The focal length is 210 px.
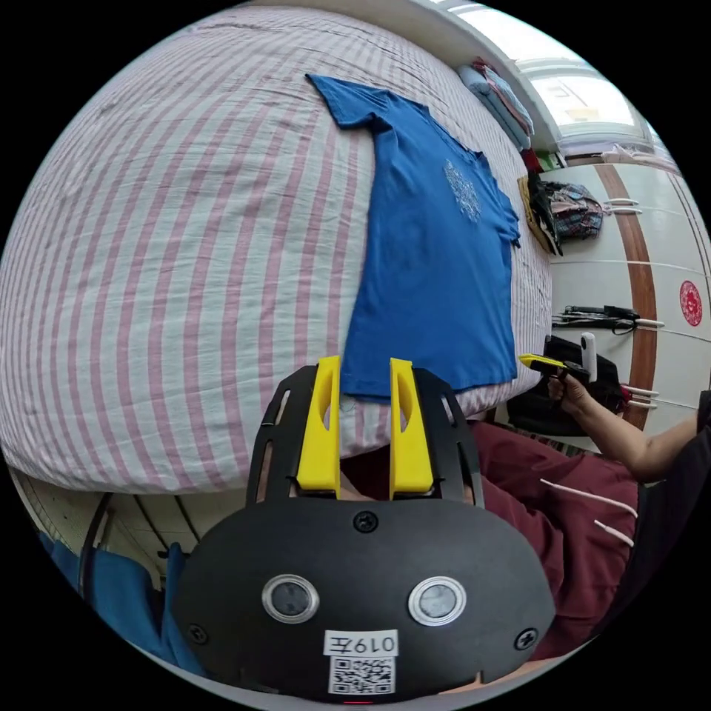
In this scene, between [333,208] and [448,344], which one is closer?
[333,208]

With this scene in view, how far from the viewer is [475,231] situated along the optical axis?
1.170 ft

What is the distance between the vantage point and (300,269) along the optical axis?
0.213m

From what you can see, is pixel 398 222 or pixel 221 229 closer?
pixel 221 229

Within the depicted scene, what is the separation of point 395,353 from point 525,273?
27.13 inches

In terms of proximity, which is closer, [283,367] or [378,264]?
[283,367]

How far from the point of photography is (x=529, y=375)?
63.3 cm

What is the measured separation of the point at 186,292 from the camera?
153mm

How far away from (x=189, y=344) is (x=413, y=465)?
208mm

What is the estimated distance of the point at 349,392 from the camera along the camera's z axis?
243mm

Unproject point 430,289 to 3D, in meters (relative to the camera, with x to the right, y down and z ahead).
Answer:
(0.112, -0.110, 0.301)

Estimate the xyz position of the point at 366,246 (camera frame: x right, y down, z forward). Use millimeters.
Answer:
(11, -147, 247)

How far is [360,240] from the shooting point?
241mm

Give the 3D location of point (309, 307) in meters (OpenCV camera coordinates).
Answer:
(-0.053, -0.058, 0.221)

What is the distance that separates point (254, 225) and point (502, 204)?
0.713 m

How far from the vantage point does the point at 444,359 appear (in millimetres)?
326

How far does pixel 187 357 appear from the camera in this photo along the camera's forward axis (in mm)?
158

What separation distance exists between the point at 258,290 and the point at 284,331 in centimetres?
5.0

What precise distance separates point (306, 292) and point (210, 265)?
0.107 metres

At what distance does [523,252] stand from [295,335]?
0.846 metres

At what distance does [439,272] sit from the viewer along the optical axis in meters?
0.309

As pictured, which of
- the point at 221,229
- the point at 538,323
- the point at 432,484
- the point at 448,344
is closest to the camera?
the point at 432,484

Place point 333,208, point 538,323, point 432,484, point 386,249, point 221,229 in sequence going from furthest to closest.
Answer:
1. point 538,323
2. point 386,249
3. point 333,208
4. point 221,229
5. point 432,484
